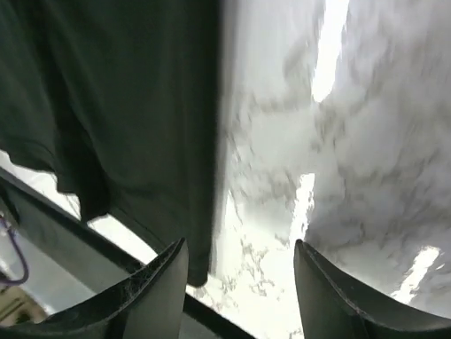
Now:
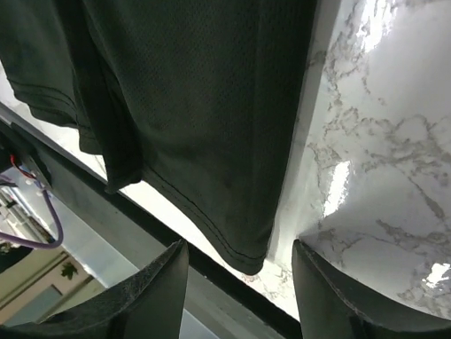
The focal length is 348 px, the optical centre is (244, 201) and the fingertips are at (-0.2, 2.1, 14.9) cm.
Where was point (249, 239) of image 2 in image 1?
[193, 257]
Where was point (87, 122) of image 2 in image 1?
[65, 170]
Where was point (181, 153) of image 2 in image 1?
[140, 194]
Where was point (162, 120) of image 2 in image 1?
[125, 169]
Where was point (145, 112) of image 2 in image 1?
[112, 163]
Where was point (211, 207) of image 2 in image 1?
[164, 233]
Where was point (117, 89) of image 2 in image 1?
[91, 146]
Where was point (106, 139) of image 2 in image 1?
[81, 182]
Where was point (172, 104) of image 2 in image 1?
[133, 159]
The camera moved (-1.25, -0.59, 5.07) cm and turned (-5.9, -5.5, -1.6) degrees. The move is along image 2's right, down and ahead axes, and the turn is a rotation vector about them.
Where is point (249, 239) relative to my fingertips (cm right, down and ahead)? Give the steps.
Match in image 1: (193, 257)
Lens distortion: small
With the camera's turn undone = (193, 257) rotated by (5.9, 5.5, 1.6) degrees = (226, 219)
Disparity in x = 226 - 249 = -23 px
Pixels from centre = 226 - 244 = -18 px
Depth = (focal length · move right - pixels from centre · move ahead) / disparity = (348 · (-1.25) - (-18) · 5.07) / (-23) = (-435 - (-91.26)) / (-23) = -343.74 / (-23) = 14.9 cm
Right of the camera = (x - centre x) · depth / focal length = (249 - 244) · 14.9 / 348 = 0.2 cm
Down from the camera = (y - centre y) · depth / focal length = (239 - 201) · 14.9 / 348 = 1.6 cm
From the fingertips = (right, down, depth) - fingertips = (0.2, 1.6, 14.9) - (-0.2, 2.1, 14.9) = (0.4, -0.5, 0.0) cm
Would closing now pinch that exact spot? yes
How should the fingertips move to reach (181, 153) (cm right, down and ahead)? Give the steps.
Match in image 1: (140, 194)
Lens distortion: small
With the camera's turn undone = (140, 194) rotated by (5.9, 5.5, 1.6) degrees = (176, 156)
Disparity in x = 176 - 181 = -5 px, too small to triangulate
Estimated depth ≈ 15.2 cm
Right of the camera = (x - centre x) · depth / focal length = (181 - 244) · 15.2 / 348 = -2.8 cm
Down from the camera = (y - centre y) · depth / focal length = (153 - 201) · 15.2 / 348 = -2.1 cm
From the fingertips = (right, down, depth) - fingertips = (-2.8, -2.1, 15.2) - (-0.2, 2.1, 14.9) = (-2.6, -4.2, 0.3) cm
Would closing now pinch that exact spot? no
